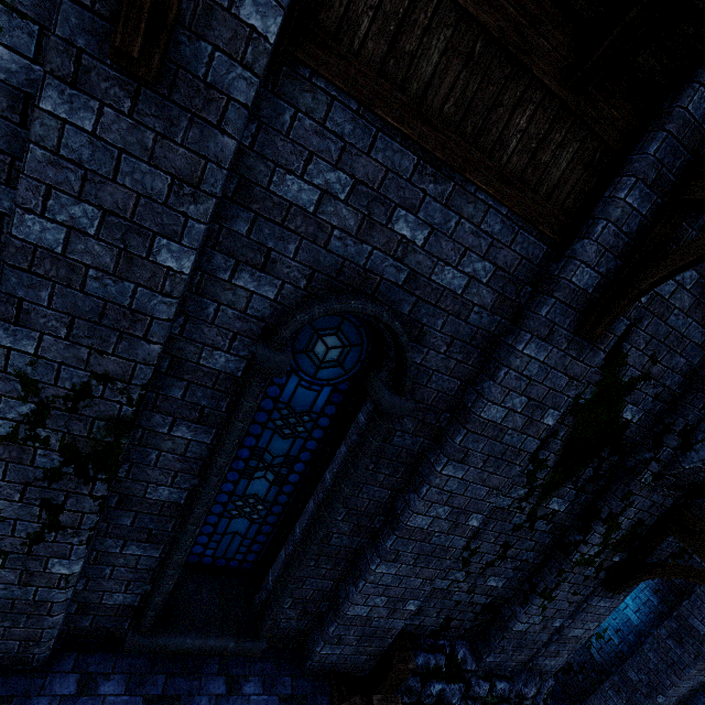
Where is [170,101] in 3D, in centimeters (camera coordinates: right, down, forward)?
(-106, -146, 205)

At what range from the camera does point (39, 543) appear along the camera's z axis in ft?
9.77

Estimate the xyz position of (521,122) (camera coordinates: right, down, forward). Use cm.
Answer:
(134, -182, 279)

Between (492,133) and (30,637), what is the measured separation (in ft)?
20.0

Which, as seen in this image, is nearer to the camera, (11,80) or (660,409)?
(11,80)

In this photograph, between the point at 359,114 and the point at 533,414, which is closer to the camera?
the point at 359,114

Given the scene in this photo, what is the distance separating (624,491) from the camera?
4.69 m

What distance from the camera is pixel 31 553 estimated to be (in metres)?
3.00

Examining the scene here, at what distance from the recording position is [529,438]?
3.81m

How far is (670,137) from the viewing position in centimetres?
282

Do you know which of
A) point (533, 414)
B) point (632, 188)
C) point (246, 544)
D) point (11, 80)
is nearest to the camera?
point (11, 80)

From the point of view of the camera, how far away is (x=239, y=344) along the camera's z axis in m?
2.99

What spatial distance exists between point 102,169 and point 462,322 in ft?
9.71

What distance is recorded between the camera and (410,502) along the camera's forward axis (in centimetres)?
389

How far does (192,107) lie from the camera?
6.83 feet

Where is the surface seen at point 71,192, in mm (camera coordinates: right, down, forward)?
(-1684, -959, 2109)

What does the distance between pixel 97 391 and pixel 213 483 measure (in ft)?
3.98

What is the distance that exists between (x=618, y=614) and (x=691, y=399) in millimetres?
8738

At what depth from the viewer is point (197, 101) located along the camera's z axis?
6.81ft

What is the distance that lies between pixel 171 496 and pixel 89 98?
10.4ft

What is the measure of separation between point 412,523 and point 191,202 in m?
3.73

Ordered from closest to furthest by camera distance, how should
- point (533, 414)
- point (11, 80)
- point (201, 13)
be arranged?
point (201, 13)
point (11, 80)
point (533, 414)
